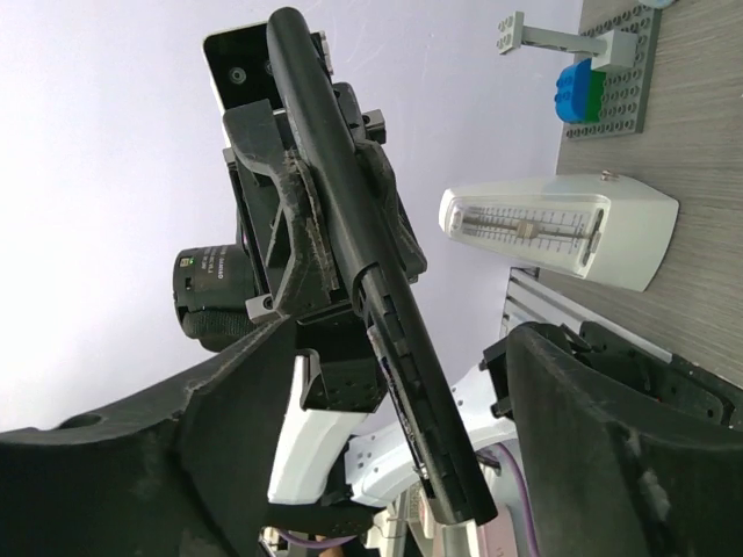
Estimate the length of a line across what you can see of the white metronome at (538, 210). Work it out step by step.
Physical span ≈ 20.2 cm
Opposite edges: (450, 189), (667, 243)
Apparent span = √((667 − 450)² + (243 − 189)²) = 224 px
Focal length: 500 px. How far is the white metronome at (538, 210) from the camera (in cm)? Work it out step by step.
Distance from the camera = focal length × physical span ÷ apparent span = 500 × 20.2 ÷ 224 = 45.1 cm
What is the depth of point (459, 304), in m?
0.760
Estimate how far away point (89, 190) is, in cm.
61.4
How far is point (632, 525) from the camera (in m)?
0.067
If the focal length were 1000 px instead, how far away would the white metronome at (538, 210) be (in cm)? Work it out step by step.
Distance from the camera = focal length × physical span ÷ apparent span = 1000 × 20.2 ÷ 224 = 90.2 cm
